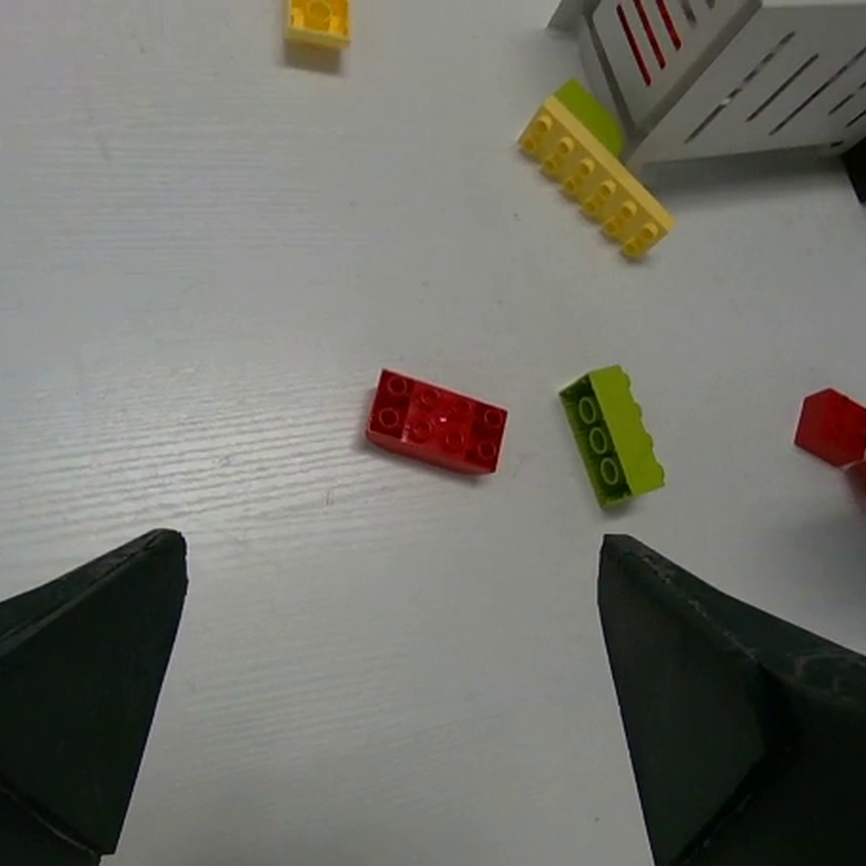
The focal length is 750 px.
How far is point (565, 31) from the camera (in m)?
0.447
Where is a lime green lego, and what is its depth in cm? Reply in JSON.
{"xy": [601, 409], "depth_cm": 36.6}
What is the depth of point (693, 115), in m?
0.380
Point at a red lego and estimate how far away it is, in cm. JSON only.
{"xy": [432, 424], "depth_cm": 34.3}
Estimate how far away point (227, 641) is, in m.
0.317
